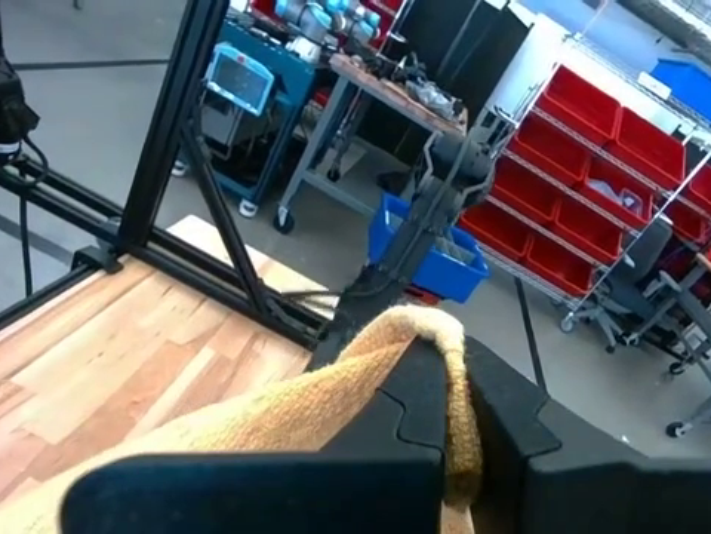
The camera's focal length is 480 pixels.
[request] Depth of the point at (434, 327) from the viewer, in metres? A rough figure will do.
[reply] 0.1 m
[request] distance from camera to the point at (528, 110), in metres? A rough figure will do.
[reply] 3.1 m
[request] Is the point at (288, 126) farther from the camera than the point at (138, 512)?
[reply] yep
